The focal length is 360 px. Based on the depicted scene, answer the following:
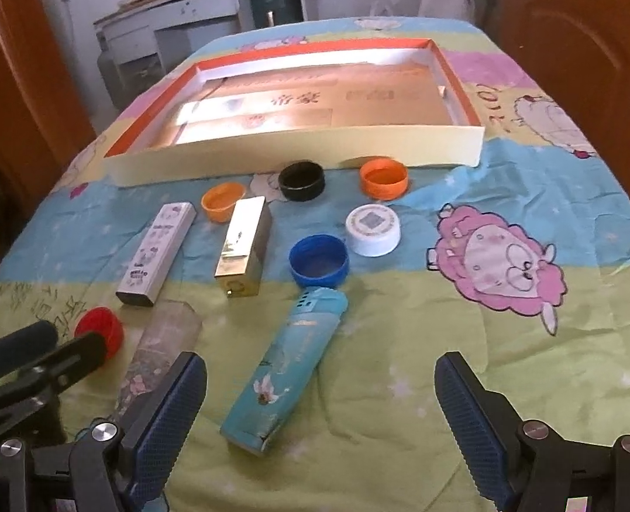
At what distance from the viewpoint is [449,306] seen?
0.546 feet

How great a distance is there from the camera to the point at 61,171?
0.340 metres

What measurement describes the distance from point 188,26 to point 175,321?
219.7 cm

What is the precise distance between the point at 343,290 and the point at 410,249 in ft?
0.146

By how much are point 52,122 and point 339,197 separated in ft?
1.143

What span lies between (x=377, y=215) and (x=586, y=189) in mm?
169

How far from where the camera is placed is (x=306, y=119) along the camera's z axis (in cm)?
30.3

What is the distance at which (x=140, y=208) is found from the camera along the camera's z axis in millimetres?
258

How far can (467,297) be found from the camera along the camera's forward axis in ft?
0.551

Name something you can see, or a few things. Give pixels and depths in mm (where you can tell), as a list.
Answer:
- light blue box [286, 366]: 147 mm
- white cap [374, 229]: 191 mm
- red cap [101, 325]
- clear box [160, 351]
- blue cap [318, 258]: 190 mm
- cartoon-print cloth [505, 328]: 153 mm

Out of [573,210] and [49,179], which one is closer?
[573,210]

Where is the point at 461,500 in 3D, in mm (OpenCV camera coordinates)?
(56, 94, 107)

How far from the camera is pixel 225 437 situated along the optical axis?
0.436ft

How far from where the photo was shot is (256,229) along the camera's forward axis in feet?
0.646

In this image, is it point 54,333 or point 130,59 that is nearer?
point 54,333

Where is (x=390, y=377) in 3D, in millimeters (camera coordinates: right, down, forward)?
(32, 52, 148)

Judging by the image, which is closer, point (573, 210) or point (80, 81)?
point (573, 210)

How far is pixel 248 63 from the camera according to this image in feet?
1.332
